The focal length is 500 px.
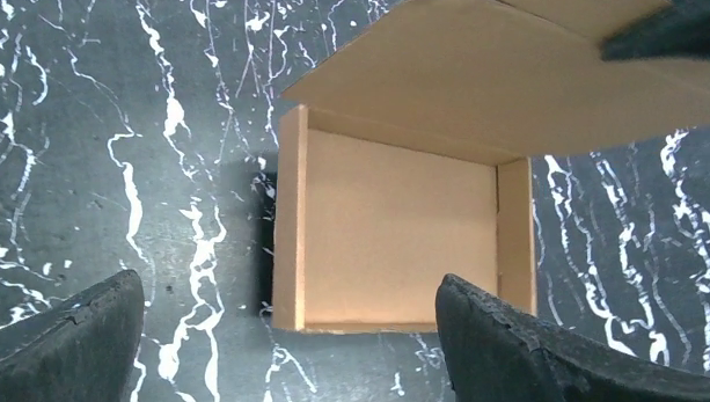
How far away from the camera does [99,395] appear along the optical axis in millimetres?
106

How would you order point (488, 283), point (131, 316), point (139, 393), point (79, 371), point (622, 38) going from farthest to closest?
1. point (488, 283)
2. point (139, 393)
3. point (622, 38)
4. point (131, 316)
5. point (79, 371)

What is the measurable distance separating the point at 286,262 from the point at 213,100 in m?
0.140

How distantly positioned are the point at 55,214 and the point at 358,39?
213 mm

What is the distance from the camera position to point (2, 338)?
0.086m

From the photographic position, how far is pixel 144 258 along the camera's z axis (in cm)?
30.4

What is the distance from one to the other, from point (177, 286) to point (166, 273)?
0.011 meters

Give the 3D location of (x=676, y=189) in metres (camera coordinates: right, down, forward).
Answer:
(0.314, -0.011, 0.529)

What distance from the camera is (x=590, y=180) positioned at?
0.483 meters

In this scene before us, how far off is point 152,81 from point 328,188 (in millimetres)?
142

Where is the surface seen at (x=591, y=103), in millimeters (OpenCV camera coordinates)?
(124, -51, 282)

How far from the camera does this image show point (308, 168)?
1.057ft

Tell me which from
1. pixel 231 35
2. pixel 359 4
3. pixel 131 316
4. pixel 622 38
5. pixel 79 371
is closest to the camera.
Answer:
pixel 79 371

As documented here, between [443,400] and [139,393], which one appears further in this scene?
[443,400]

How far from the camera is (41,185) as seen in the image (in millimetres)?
288

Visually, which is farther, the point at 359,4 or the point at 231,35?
the point at 359,4

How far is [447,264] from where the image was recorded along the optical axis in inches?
14.78

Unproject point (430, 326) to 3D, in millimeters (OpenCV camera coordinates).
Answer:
(52, 88, 356)

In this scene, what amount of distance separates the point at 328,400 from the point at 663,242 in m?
0.363

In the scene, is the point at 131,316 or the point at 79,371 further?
the point at 131,316

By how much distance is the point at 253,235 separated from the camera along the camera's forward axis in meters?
0.337

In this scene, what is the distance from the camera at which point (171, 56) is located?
343 millimetres

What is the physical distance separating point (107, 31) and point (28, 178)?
115 millimetres
